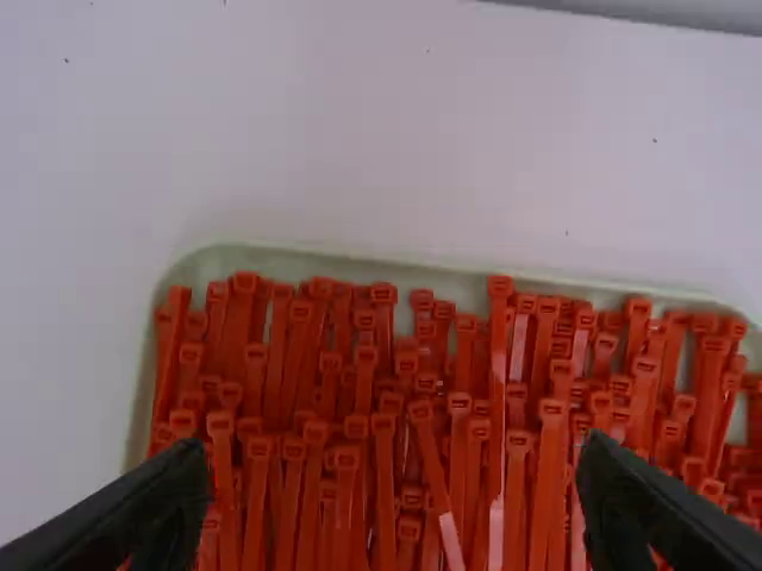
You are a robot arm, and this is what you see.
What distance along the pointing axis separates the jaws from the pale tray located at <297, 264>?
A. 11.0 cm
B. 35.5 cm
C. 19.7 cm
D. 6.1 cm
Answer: A. 11.0 cm
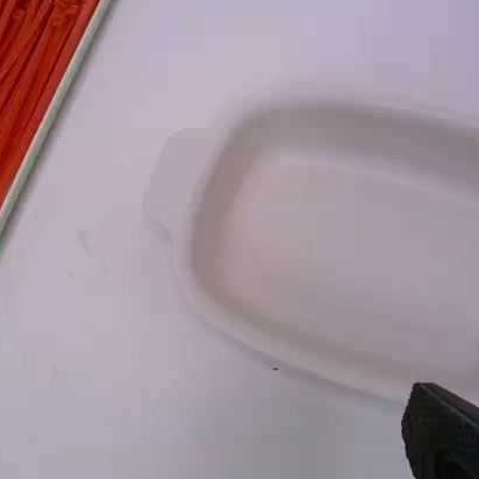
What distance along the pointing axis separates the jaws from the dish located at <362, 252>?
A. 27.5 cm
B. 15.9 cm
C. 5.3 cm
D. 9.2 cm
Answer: B. 15.9 cm
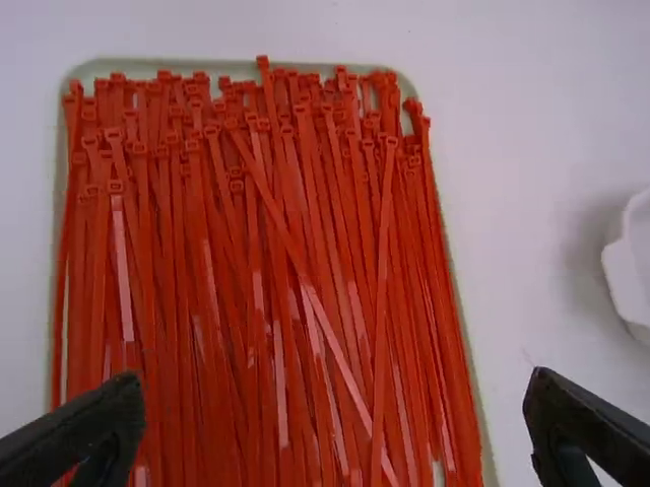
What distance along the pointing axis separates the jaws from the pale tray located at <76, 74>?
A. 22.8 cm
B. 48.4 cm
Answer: A. 22.8 cm
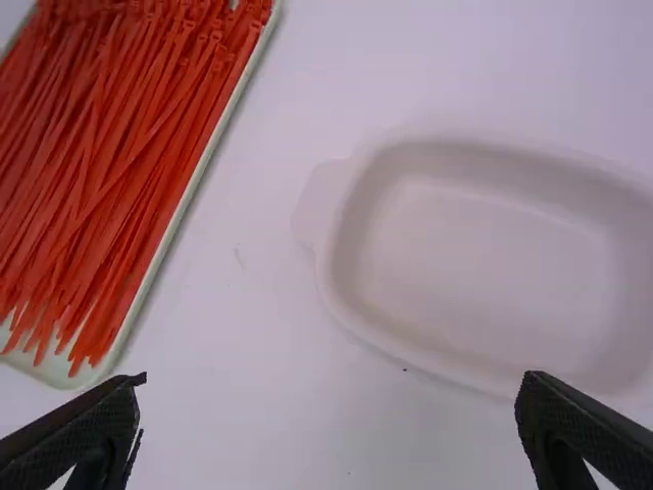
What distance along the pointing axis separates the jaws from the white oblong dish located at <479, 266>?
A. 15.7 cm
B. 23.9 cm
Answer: A. 15.7 cm
